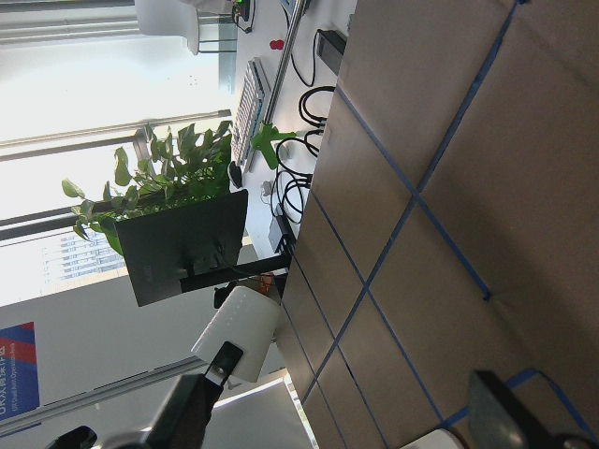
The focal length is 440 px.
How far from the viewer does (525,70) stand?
1.262 feet

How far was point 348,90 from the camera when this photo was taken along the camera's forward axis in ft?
2.17

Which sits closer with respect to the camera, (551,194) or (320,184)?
(551,194)

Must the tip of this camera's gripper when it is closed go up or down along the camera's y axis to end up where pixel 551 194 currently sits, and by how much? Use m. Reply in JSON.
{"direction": "up", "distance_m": 0.085}

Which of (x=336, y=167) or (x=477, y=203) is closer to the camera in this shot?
(x=477, y=203)

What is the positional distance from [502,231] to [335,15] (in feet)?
1.73

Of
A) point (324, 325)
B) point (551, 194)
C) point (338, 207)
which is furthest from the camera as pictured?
point (324, 325)

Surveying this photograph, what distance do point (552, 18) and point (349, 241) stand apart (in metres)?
0.48

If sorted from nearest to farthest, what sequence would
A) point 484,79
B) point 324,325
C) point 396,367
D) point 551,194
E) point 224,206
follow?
point 551,194 < point 484,79 < point 396,367 < point 324,325 < point 224,206

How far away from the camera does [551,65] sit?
361 millimetres

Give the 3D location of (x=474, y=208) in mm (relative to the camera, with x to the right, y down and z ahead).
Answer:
(190, -18, 480)

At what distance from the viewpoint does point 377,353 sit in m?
0.77

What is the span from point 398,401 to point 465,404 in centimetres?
19.0

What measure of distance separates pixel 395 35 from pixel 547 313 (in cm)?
36.0

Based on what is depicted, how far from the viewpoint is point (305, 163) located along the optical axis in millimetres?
1014

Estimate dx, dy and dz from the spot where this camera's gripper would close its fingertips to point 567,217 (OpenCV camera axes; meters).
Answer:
(0.221, -0.064, 0.220)

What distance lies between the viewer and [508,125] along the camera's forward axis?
414 millimetres

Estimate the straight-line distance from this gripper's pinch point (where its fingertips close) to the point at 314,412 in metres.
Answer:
1.15

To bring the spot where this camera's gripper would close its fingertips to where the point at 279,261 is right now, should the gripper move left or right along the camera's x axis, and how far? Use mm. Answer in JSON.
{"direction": "left", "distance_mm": 76}

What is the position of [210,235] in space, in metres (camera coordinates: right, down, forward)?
(-0.240, 0.028, 1.141)

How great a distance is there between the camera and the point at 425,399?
26.16 inches

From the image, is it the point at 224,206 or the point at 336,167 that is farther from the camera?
the point at 224,206

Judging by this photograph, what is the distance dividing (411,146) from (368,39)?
0.16 m

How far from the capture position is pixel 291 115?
1.07m

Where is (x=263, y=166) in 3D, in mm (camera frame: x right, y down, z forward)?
(-119, -180, 1359)

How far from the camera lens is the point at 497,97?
418 mm

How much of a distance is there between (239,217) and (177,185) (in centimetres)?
204.9
